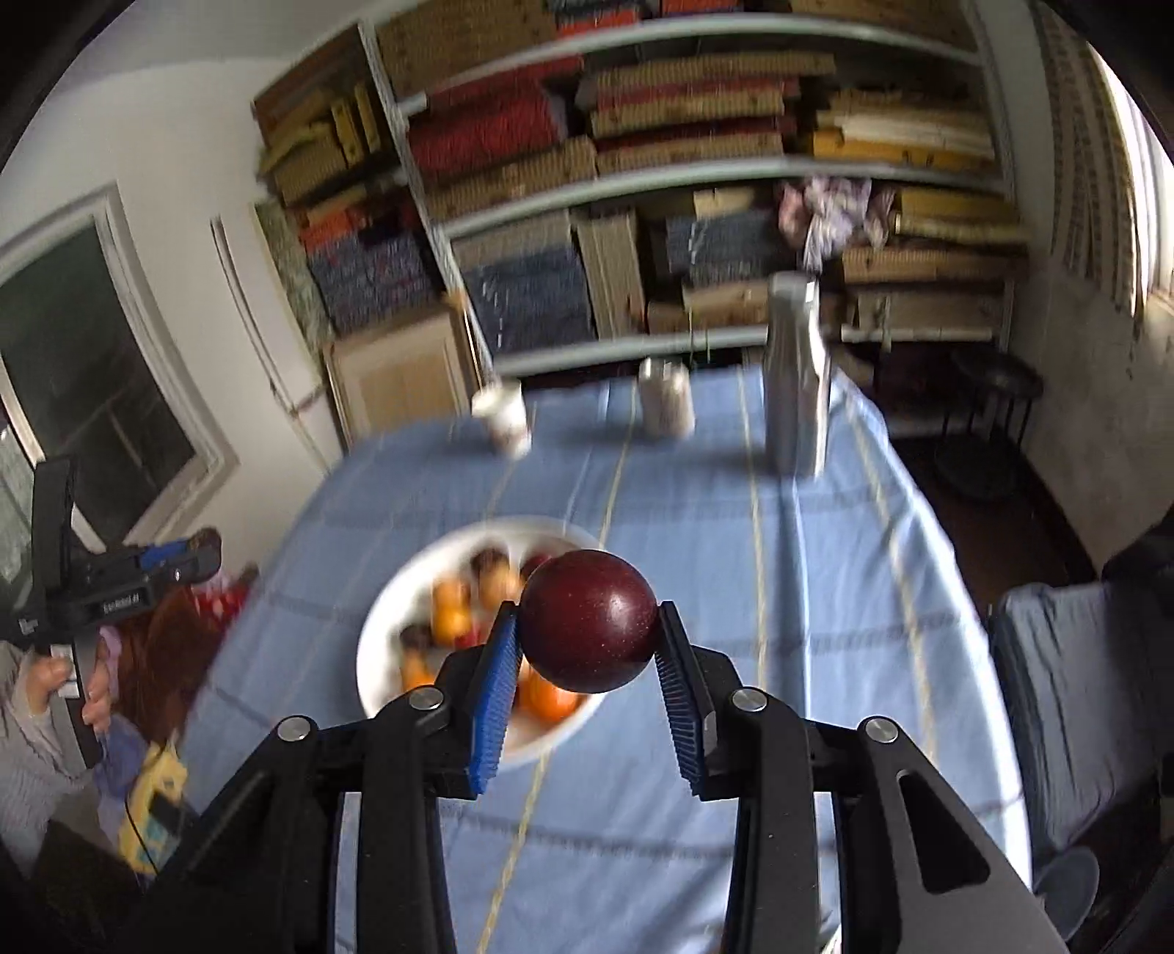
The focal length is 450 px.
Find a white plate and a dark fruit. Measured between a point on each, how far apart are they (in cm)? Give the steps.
White plate: at (405, 601), depth ~ 43.2 cm
Dark fruit: at (588, 607), depth ~ 10.7 cm
Difference in the image plane ~ 20.5 cm
Depth difference = 43.2 - 10.7 = 32.5 cm
Distance = sqrt(difference in the image plane**2 + depth difference**2) = sqrt(20.5**2 + 32.5**2) = 38.4 cm
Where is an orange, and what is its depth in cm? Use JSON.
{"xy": [544, 700], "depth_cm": 29.4}
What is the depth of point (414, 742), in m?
0.062
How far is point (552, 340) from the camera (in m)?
1.439
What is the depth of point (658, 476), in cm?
51.7
